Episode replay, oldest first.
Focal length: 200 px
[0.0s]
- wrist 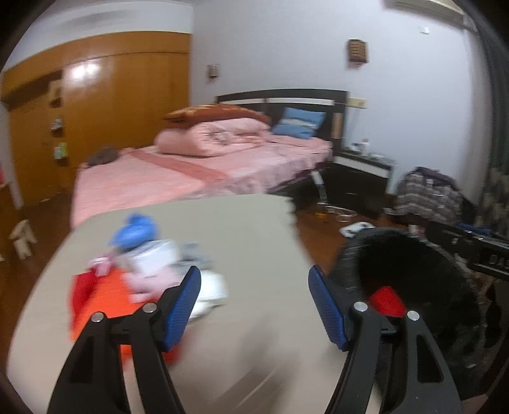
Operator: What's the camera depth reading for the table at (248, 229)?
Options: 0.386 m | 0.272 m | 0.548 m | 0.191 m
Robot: 0.386 m
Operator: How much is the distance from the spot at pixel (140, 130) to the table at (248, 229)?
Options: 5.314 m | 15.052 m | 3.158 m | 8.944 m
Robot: 3.158 m
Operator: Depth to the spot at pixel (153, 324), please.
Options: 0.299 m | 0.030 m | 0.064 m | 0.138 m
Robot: 0.064 m
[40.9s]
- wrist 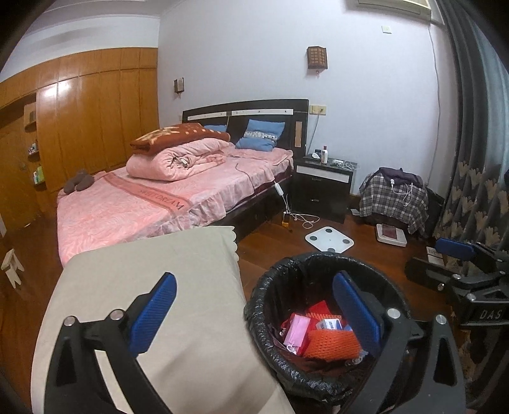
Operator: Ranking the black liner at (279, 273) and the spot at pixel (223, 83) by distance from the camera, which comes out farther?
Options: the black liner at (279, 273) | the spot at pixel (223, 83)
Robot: the spot at pixel (223, 83)
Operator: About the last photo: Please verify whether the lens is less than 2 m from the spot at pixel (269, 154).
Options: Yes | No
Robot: Yes
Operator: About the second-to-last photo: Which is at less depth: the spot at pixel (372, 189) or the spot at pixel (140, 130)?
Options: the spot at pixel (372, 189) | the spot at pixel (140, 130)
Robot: the spot at pixel (372, 189)
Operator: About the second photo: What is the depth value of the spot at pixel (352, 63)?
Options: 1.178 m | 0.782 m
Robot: 1.178 m
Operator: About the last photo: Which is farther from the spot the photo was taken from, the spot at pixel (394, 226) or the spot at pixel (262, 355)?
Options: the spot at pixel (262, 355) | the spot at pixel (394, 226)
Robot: the spot at pixel (394, 226)
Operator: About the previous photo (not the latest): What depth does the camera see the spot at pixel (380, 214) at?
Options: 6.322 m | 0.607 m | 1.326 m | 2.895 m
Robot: 1.326 m
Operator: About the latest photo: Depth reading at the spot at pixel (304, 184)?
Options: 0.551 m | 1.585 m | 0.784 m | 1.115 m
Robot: 1.585 m
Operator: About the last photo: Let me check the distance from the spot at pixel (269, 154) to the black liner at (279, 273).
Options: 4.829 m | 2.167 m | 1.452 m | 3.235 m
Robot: 1.452 m
